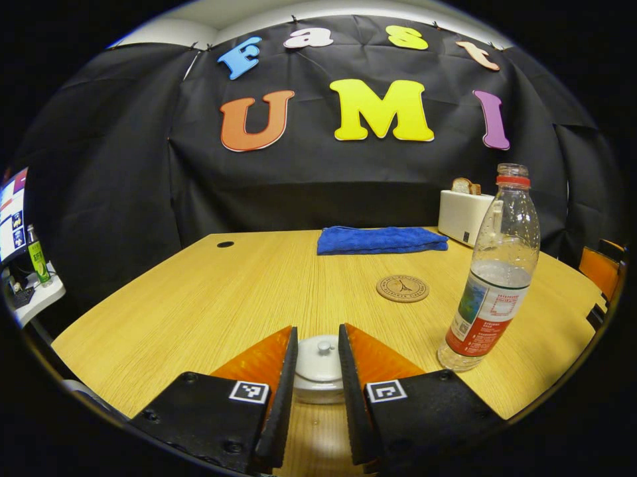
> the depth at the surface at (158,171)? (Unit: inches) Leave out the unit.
25.3
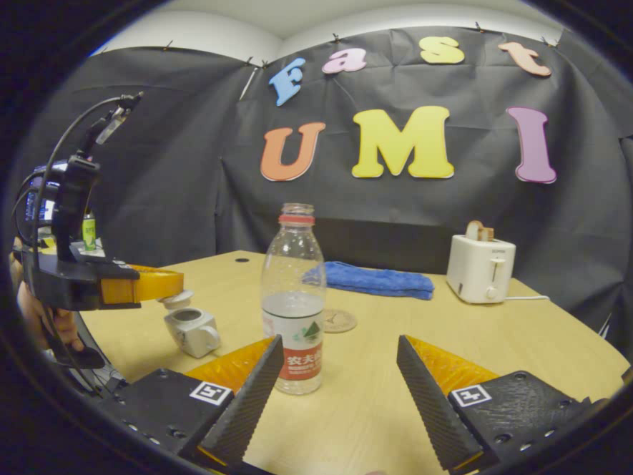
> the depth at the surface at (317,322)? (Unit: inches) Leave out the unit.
7.8
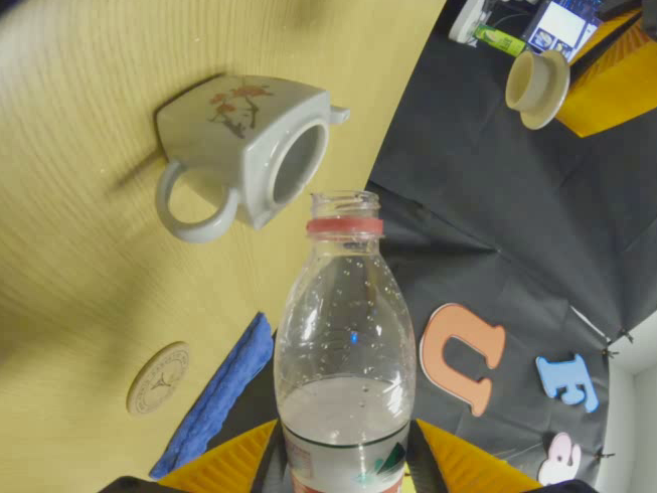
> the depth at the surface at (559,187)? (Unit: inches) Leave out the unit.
36.1
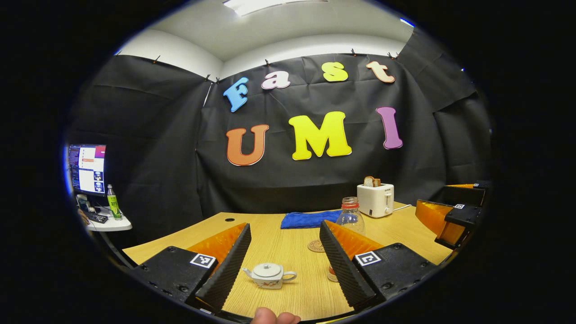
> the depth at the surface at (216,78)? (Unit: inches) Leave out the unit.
47.3
